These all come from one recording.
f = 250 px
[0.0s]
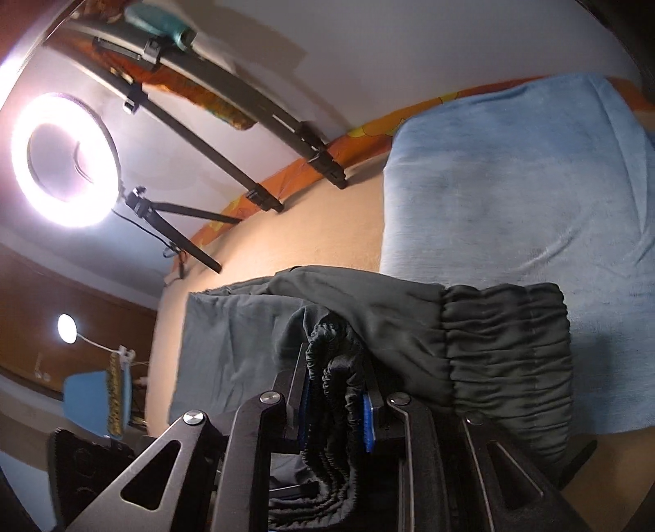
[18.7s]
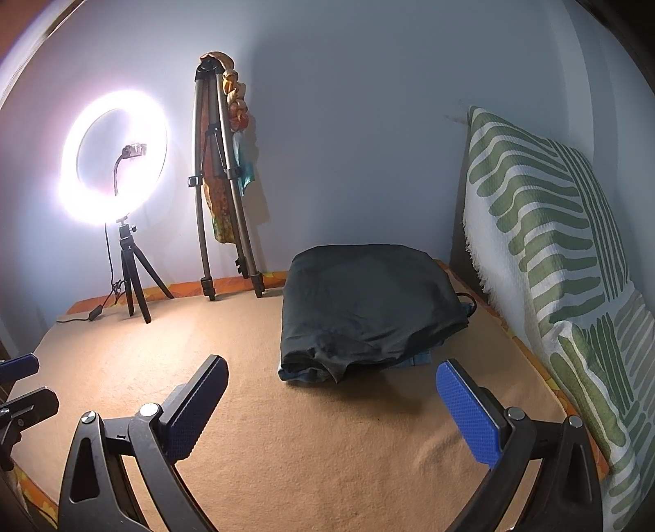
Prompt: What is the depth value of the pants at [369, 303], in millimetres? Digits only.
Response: 330

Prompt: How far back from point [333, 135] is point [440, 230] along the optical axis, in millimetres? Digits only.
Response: 142

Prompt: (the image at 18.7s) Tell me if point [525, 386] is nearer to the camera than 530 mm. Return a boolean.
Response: True

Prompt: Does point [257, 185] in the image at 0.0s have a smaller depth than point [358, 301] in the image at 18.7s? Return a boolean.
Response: True

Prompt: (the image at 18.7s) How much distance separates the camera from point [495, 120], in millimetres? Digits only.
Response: 409

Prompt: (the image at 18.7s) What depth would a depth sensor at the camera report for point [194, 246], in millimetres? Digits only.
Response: 546

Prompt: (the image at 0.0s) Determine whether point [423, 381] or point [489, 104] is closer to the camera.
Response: point [423, 381]

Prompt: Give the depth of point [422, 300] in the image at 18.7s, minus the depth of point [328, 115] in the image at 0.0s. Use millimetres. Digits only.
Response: 58

